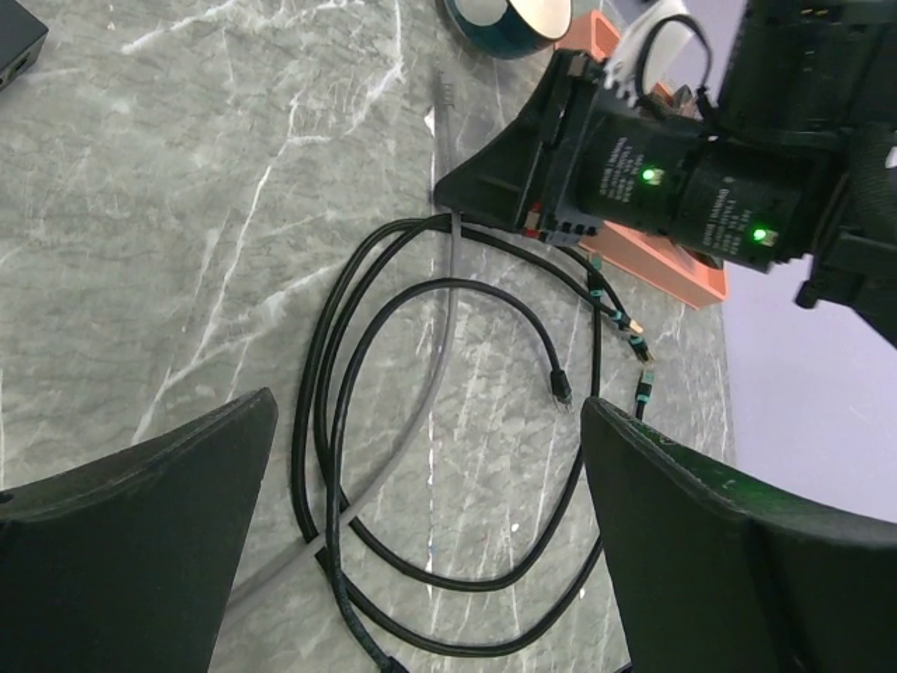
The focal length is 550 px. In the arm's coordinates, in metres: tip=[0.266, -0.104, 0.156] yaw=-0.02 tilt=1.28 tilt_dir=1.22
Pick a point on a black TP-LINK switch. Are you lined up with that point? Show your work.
Black TP-LINK switch: pixel (23, 34)
Spot straight below the gripper: (201, 432)
Error right in the picture ≈ -0.092 m
Error up in the picture ≈ 0.134 m
Picture right, in the arm's axes = (cos(yaw), sin(yaw)) = (cos(-0.02), sin(-0.02)) = (1.000, -0.020)
Picture up, in the arm's axes = (-sin(yaw), cos(yaw)) = (0.020, 1.000)
Move = error right × picture right + error up × picture up = -0.092 × (1.000, -0.020) + 0.134 × (0.020, 1.000) = (-0.089, 0.136) m
Goal = tip + move = (0.266, -0.104) + (-0.089, 0.136) = (0.177, 0.032) m
Length of the move = √((-0.089)² + 0.136²) = 0.163 m
Lined up (within 0.02 m)? 0.163 ≥ 0.02, so no
